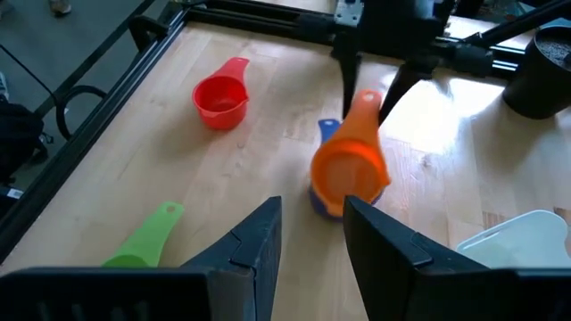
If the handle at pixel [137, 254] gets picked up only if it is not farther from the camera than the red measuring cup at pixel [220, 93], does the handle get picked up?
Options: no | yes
yes
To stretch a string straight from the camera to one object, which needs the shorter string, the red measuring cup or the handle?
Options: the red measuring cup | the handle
the handle
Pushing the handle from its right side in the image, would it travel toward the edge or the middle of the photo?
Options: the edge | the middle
the edge
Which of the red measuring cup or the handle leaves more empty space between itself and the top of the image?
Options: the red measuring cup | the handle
the handle
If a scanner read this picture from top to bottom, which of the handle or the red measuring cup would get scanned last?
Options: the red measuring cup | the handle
the handle
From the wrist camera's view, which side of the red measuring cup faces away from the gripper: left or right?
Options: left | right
left
